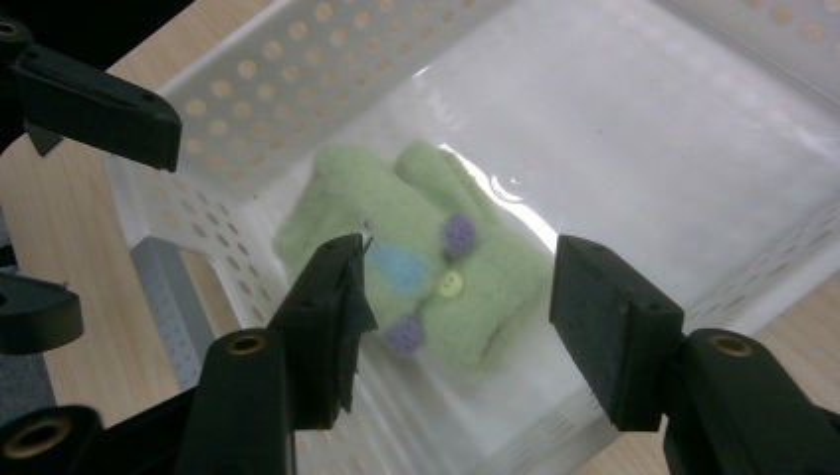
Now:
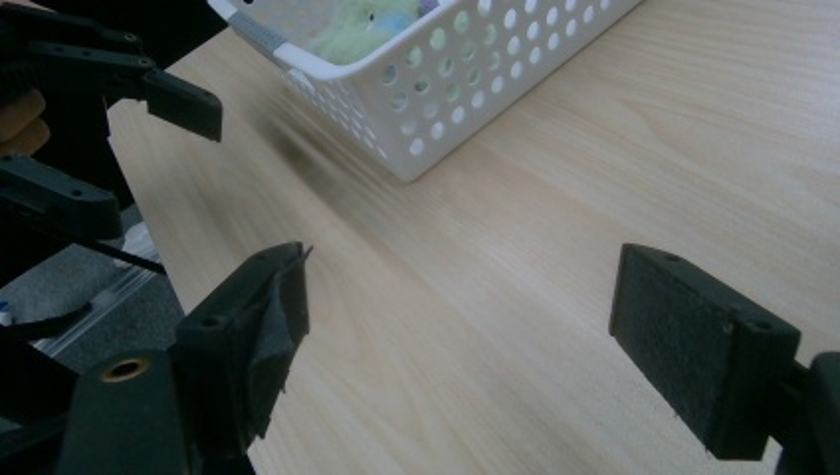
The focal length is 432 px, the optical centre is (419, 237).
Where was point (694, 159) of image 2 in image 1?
out of view
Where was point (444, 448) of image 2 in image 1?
out of view
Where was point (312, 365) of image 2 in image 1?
out of view
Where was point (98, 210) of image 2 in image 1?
moved
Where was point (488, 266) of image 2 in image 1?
out of view
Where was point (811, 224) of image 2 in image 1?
out of view
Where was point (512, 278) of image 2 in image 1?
out of view
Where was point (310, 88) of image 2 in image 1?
hidden
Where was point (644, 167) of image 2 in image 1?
out of view
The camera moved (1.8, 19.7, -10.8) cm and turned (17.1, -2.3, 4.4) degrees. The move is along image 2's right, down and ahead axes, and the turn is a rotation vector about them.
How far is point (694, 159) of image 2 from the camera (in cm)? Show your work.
Match in image 1: out of view, so can't triangulate
Depth ≈ 20.1 cm
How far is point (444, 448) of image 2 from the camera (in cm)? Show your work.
Match in image 1: out of view, so can't triangulate
Depth ≈ 16.1 cm
